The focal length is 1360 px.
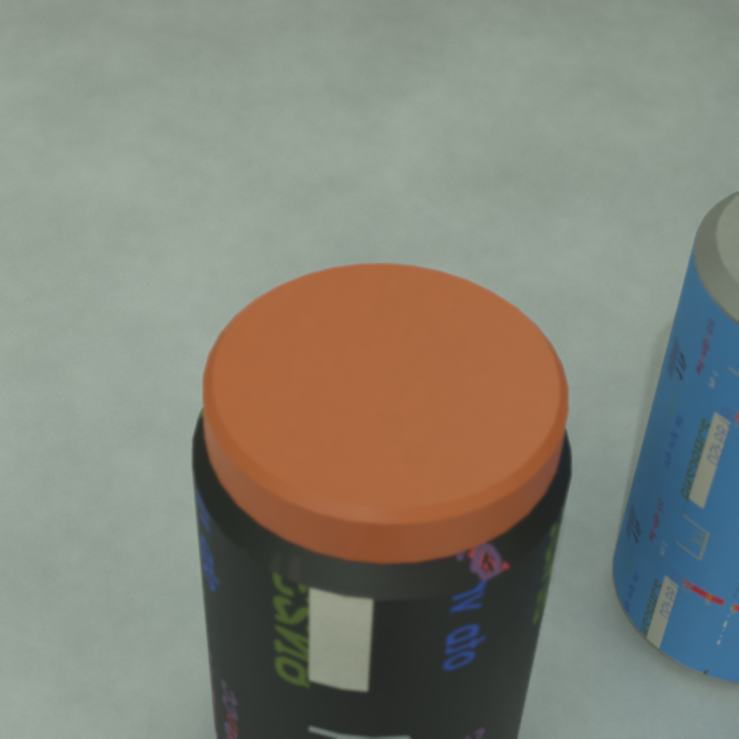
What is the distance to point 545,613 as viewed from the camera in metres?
0.373

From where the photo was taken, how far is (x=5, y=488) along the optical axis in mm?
398

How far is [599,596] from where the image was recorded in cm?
37.8

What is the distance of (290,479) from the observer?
0.788ft

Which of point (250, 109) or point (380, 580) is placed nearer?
point (380, 580)

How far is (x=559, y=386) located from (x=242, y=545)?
0.220 feet

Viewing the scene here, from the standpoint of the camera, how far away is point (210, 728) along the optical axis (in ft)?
1.129

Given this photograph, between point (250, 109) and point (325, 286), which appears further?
point (250, 109)

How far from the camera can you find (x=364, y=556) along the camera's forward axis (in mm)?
243

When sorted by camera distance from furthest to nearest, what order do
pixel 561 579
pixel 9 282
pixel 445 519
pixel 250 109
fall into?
pixel 250 109 → pixel 9 282 → pixel 561 579 → pixel 445 519

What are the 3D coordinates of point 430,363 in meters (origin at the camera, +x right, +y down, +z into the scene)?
(0.012, -0.001, 0.263)

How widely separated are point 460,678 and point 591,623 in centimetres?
10.9

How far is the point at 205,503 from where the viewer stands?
0.261 meters

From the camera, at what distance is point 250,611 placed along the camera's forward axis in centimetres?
26.5

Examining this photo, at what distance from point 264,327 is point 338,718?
81 millimetres

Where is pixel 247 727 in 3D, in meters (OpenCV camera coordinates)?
(-0.027, 0.079, 0.298)

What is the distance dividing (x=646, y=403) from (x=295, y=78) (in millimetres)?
219
